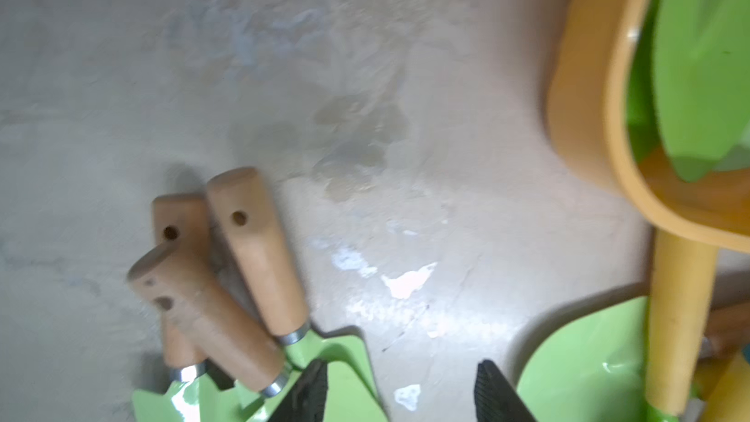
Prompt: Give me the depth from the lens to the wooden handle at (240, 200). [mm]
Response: From the lens, the wooden handle at (240, 200) is about 128 millimeters away.

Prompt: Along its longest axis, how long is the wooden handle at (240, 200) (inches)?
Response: Measured end to end, the wooden handle at (240, 200) is approximately 3.1 inches.

